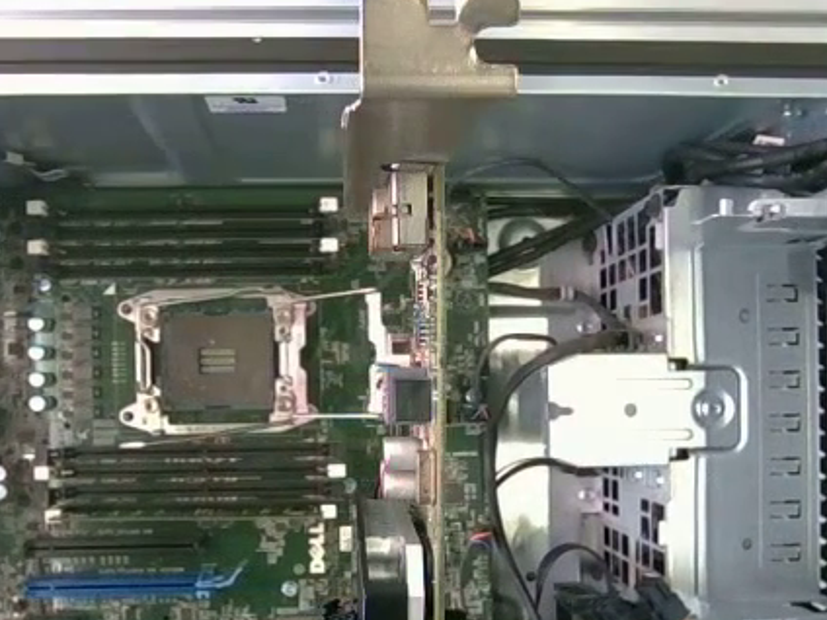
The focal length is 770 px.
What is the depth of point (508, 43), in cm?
25.8
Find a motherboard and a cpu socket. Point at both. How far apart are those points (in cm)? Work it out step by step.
Motherboard: at (147, 394), depth ≈ 40.0 cm
Cpu socket: at (217, 348), depth ≈ 40.2 cm
Difference in the image plane ≈ 4.4 cm
Depth difference = 40.2 - 40.0 = 0.2 cm
Straight-line distance = sqrt(difference in the image plane^2 + depth difference^2) = sqrt(4.4^2 + 0.2^2) = 4.4 cm
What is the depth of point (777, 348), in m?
0.332
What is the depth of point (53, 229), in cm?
39.4
